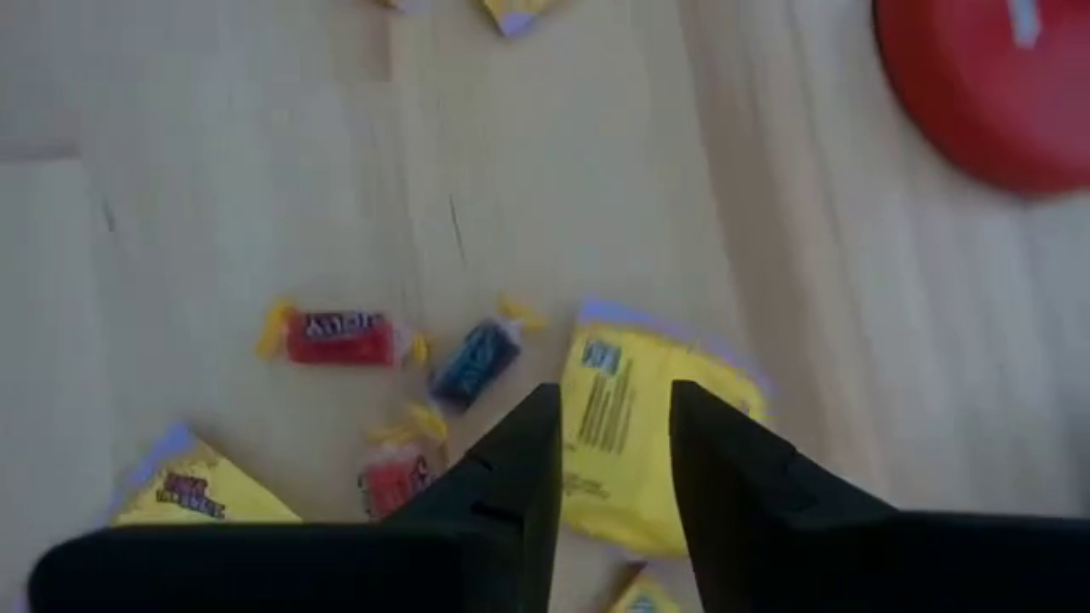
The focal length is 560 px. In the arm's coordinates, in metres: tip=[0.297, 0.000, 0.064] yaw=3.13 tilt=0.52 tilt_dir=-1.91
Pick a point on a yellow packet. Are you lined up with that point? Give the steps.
Yellow packet: pixel (631, 356)
Going straight down, the gripper lands at: (538, 394)
Error right in the picture ≈ 0.030 m
Error up in the picture ≈ 0.013 m
Picture right, in the arm's axes = (cos(yaw), sin(yaw)) = (cos(3.13), sin(3.13)) = (-1.000, 0.012)
Picture up, in the arm's axes = (-sin(yaw), cos(yaw)) = (-0.012, -1.000)
Move = error right × picture right + error up × picture up = 0.030 × (-1.000, 0.012) + 0.013 × (-0.012, -1.000) = (-0.030, -0.013) m
Target = tip + move = (0.297, 0.000) + (-0.030, -0.013) = (0.267, -0.013) m
Distance to move = √((-0.030)² + (-0.013)²) = 0.033 m
Lined up (within 0.02 m)? 0.033 ≥ 0.02, so no
